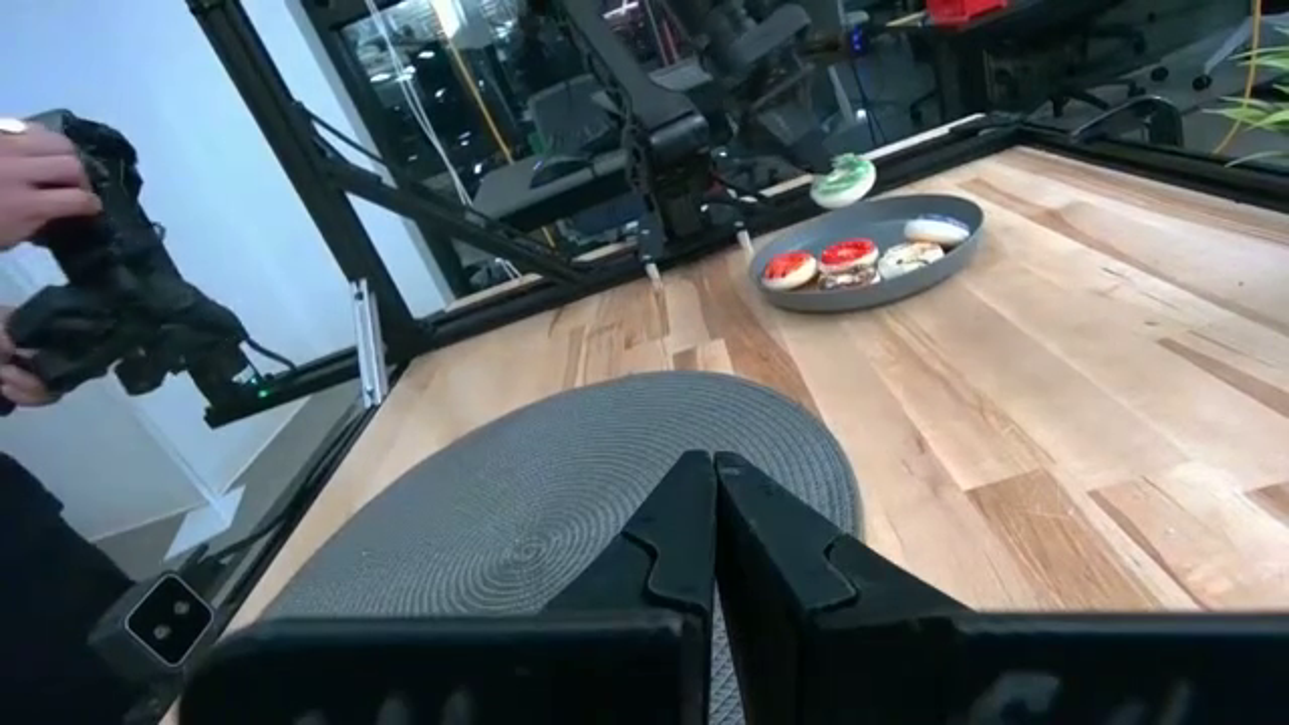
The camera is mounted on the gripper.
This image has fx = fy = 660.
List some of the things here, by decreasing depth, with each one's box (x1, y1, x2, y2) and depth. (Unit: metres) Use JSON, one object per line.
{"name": "gray round tray", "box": [749, 195, 983, 312], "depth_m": 0.619}
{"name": "white frosted donut", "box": [761, 252, 818, 292], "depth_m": 0.554}
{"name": "red frosted donut", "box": [820, 240, 878, 274], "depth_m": 0.544}
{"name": "white frosted donut", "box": [904, 215, 971, 246], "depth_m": 0.517}
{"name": "white frosted donut", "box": [878, 242, 945, 280], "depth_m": 0.502}
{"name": "gray round placemat", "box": [268, 373, 862, 723], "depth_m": 0.409}

